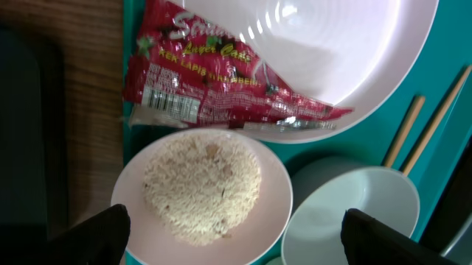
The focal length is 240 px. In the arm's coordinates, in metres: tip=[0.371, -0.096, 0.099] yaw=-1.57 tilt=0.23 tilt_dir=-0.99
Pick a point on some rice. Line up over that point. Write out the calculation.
Rice: pixel (202, 183)
Where the gripper would land: (211, 137)
Gap right in the picture ≈ -0.008 m
Gap up in the picture ≈ -0.036 m
Picture right, in the arm's axes = (cos(yaw), sin(yaw)) = (cos(-1.57), sin(-1.57)) = (0.001, -1.000)
Picture up, in the arm's axes = (-sin(yaw), cos(yaw)) = (1.000, 0.001)
Move = gap right * picture right + gap up * picture up = -0.008 * (0.001, -1.000) + (-0.036) * (1.000, 0.001) = (-0.036, 0.008) m
Target = tip + move = (0.371, -0.096) + (-0.036, 0.008) = (0.335, -0.088) m
Length of the move = sqrt((-0.036)^2 + 0.008^2) = 0.037 m
Lined up to begin with (within 0.02 m)? 0.037 >= 0.02, so no
